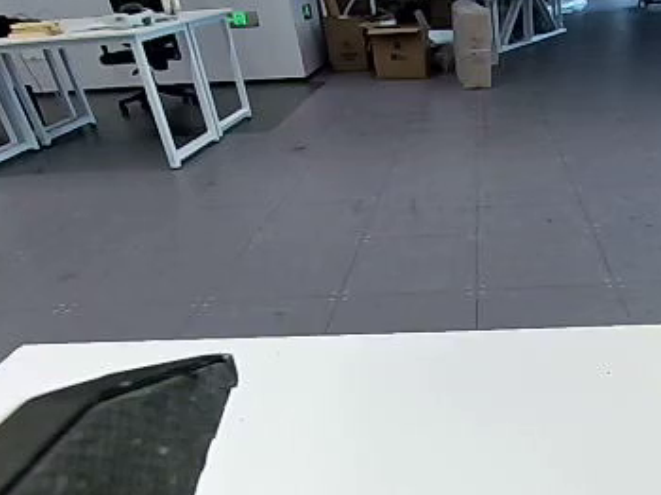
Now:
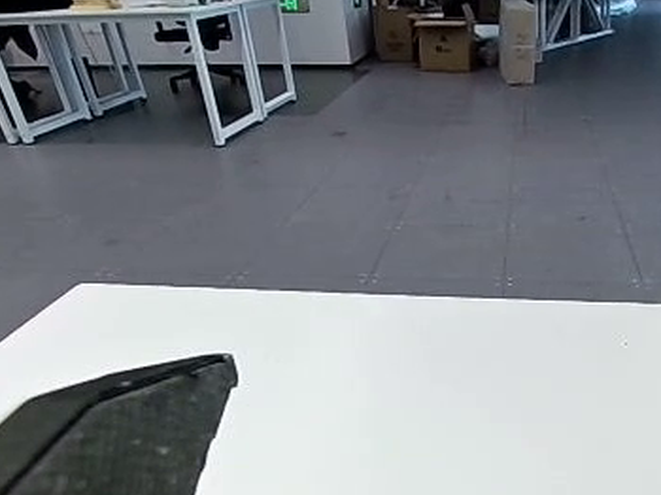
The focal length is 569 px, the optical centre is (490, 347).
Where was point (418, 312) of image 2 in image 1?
[388, 353]
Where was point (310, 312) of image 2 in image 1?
[273, 361]
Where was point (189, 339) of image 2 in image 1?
hidden
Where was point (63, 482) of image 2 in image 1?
on the gripper
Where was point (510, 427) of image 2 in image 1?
[495, 479]
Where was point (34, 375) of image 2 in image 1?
out of view
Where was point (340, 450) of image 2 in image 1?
out of view
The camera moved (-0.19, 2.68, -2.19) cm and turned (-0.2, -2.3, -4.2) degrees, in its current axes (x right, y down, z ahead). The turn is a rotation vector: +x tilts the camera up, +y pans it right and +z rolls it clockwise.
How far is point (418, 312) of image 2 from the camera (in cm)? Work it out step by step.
Match in image 1: (388, 353)
Lens distortion: small
Without the rotation = (388, 353) rotated by (0.2, 2.3, 4.2) degrees = (411, 344)
Shift in y = 344 - 312 = 32 px
Pixels from centre = 344 - 347 = -3 px
Depth = (focal length · move down - pixels from centre · move ahead) / shift = (569 · 2.68 - (-3) · (-2.19)) / 32 = (1524.92 - 6.57) / 32 = 1518.35 / 32 = 47.4 cm
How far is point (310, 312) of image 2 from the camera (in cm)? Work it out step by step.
Match in image 1: (273, 361)
Lens distortion: small
Without the rotation = (273, 361) rotated by (0.2, 2.3, 4.2) degrees = (298, 344)
Shift in y = 344 - 312 = 32 px
Pixels from centre = 344 - 347 = -3 px
Depth = (focal length · move down - pixels from centre · move ahead) / shift = (569 · 2.68 - (-3) · (-2.19)) / 32 = (1524.92 - 6.57) / 32 = 1518.35 / 32 = 47.4 cm
